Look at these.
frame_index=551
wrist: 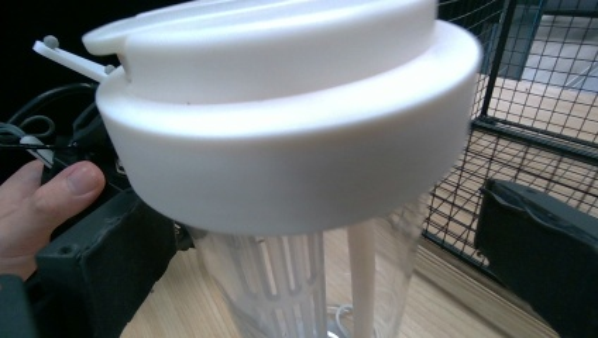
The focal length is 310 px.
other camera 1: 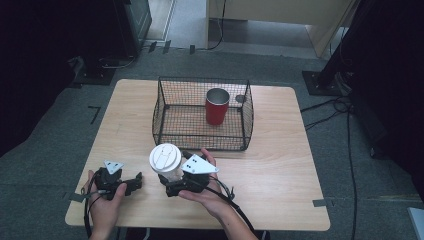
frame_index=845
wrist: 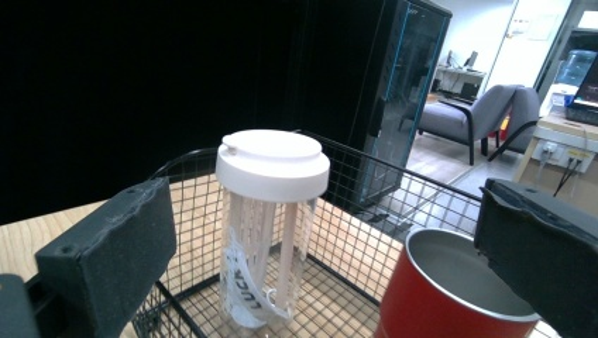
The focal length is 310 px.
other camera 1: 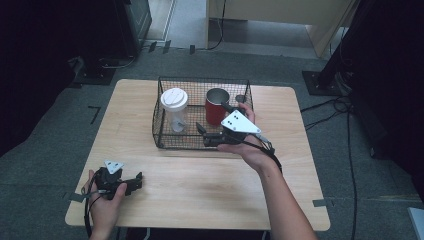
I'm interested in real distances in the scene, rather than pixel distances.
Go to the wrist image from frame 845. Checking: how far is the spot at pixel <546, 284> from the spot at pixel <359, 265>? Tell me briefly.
349 mm or so.
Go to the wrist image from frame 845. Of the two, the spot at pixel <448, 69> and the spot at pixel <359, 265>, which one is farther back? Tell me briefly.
The spot at pixel <448, 69> is more distant.
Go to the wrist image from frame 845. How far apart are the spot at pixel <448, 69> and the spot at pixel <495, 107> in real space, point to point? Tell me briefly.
Just about 1817 mm.
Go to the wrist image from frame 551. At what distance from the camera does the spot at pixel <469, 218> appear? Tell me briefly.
I'd say 236 mm.
